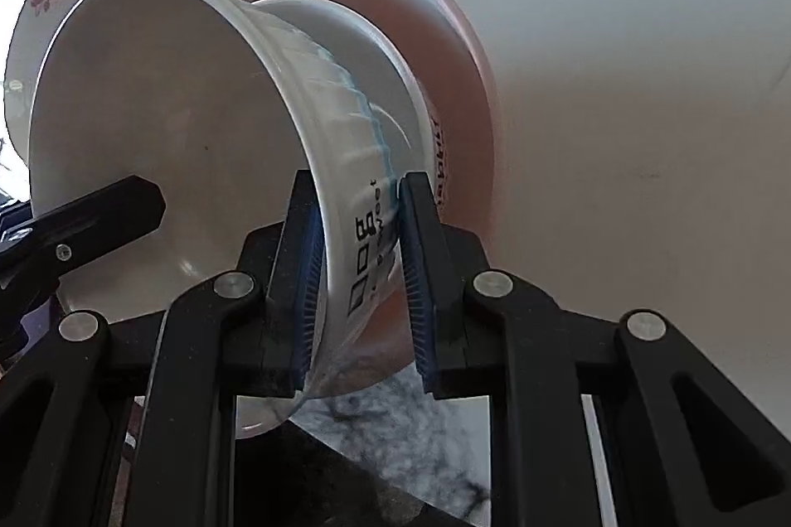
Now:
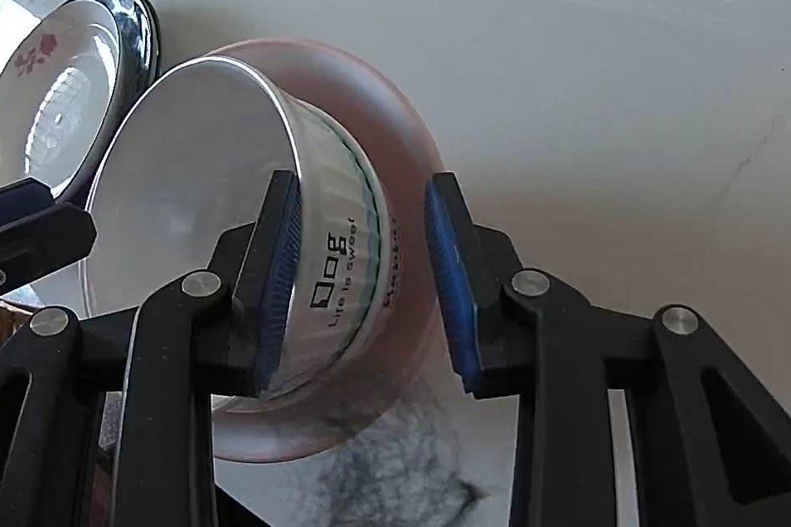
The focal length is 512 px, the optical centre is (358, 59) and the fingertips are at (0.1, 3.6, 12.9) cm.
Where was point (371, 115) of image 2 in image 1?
[402, 5]
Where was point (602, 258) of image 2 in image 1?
[659, 145]
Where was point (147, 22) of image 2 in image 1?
out of view
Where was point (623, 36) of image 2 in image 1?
out of view
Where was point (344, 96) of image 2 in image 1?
out of view
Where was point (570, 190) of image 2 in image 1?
[617, 75]
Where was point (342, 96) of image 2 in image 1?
out of view
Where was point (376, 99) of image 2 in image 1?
out of view
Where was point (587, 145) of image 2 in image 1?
[630, 27]
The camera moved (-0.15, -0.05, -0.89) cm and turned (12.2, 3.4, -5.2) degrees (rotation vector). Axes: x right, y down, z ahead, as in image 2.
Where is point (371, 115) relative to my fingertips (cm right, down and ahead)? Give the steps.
In image 1: (402, 5)
Lens distortion: small
Corrected for the turn = (402, 5) rotated by (-12.2, -3.4, 5.2) degrees = (371, 117)
Shift in y = 117 - 115 = 2 px, too small to triangulate
Depth by eye ~ 15.1 cm
Right of the camera = (x - centre x) * depth / focal length = (371 - 358) * 15.1 / 512 = 0.4 cm
Down from the camera = (y - centre y) * depth / focal length = (115 - 59) * 15.1 / 512 = 1.7 cm
From the fingertips = (right, down, depth) - fingertips = (0.4, 1.7, 15.1) - (0.1, 3.6, 12.9) = (0.3, -1.9, 2.2) cm
Is that point where the fingertips would close? no
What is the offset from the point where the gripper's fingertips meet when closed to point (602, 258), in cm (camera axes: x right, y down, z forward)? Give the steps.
In image 1: (659, 145)
Lens distortion: too large to triangulate
Depth by eye ~ 17.4 cm
Right of the camera ~ 9.6 cm
Down from the camera ~ 7.9 cm
From the fingertips = (right, down, depth) - fingertips = (9.6, 7.9, 17.4) - (0.1, 3.6, 12.9) = (9.5, 4.3, 4.5) cm
Is that point where the fingertips would close? no
